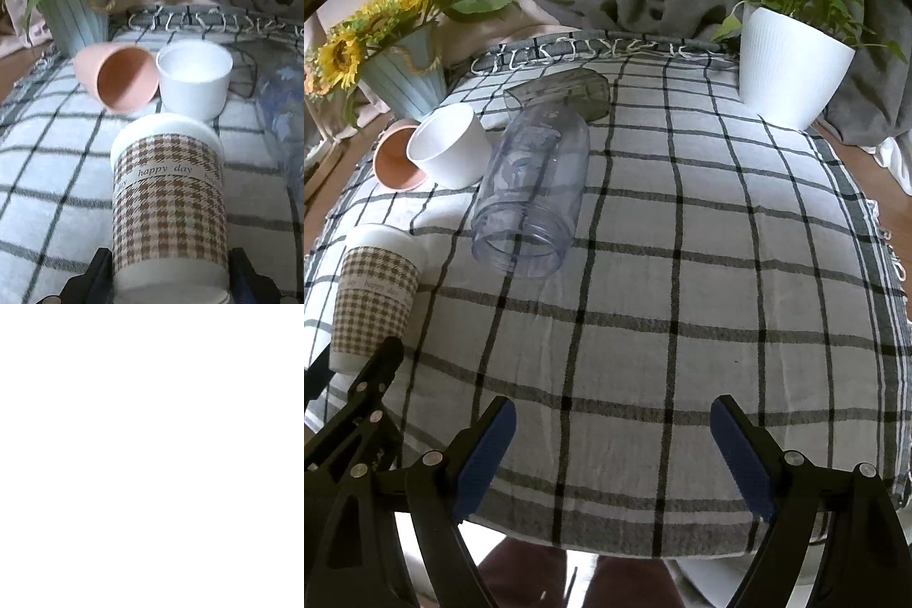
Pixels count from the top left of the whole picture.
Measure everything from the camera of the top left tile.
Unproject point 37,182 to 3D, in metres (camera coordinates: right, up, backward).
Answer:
(-0.102, -0.024, -0.212)

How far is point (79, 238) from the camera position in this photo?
0.17 m

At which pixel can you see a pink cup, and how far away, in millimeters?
(118, 79), 279 millimeters

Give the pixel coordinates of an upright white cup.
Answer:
(193, 79)

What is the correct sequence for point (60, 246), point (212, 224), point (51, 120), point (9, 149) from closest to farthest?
point (212, 224), point (60, 246), point (9, 149), point (51, 120)

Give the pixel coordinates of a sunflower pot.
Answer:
(76, 8)

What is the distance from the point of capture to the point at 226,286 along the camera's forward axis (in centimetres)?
8.7

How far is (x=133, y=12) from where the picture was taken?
49.1cm

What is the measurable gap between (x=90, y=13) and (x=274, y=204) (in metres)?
0.40

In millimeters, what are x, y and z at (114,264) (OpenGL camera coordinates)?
(-16, -47, -100)

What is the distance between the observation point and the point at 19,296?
137mm

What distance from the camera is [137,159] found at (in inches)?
4.69

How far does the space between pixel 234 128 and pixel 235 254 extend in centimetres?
16.4

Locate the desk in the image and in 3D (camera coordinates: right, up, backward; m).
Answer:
[13,63], at (-0.311, 0.209, -0.498)

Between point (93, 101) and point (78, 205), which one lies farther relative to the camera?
point (93, 101)

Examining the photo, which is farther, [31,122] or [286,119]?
[31,122]

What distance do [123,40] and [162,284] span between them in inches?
18.39

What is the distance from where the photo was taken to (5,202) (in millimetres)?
199

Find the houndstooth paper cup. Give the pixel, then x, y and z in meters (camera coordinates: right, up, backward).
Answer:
(168, 214), at (0.006, -0.024, -0.099)

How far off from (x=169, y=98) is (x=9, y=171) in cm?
17.0

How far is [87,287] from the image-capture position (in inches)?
3.02

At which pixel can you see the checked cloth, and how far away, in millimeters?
(5, 197), 203 millimeters

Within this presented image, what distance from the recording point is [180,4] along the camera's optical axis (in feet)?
1.60
